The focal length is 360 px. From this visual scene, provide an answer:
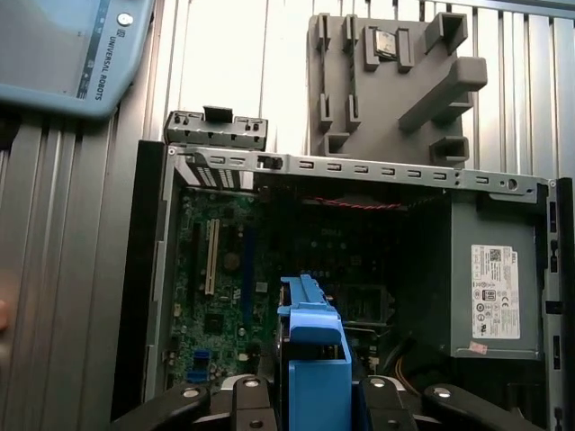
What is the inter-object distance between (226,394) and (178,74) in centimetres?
43.9

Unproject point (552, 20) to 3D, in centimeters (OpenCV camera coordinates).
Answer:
(39.4, -29.0, 52.7)

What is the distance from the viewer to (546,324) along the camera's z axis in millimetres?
290

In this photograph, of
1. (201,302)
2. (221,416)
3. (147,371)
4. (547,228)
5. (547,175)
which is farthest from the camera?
(547,175)

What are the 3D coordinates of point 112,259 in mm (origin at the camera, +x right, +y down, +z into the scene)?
(-208, 53, 422)

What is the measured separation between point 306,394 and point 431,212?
10.47 inches

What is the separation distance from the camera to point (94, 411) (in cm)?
40.1

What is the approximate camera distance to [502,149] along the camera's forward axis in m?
0.492

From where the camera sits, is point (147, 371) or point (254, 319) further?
point (254, 319)

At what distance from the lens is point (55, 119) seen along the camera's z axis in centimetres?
43.3

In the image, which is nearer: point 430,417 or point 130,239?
point 430,417

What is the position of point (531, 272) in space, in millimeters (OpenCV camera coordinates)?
(210, 49, 302)

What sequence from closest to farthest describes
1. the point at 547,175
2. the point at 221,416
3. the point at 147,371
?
the point at 221,416 < the point at 147,371 < the point at 547,175

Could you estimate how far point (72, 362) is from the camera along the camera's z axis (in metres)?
0.404

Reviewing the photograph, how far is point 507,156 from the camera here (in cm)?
49.1

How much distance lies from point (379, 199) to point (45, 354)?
409mm

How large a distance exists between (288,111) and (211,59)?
121mm

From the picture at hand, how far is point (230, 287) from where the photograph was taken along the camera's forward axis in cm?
41.2

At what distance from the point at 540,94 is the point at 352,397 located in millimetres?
572

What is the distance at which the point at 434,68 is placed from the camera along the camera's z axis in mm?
488

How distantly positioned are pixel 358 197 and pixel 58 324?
372 mm

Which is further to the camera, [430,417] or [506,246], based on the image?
[506,246]

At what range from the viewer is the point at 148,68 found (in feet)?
1.489
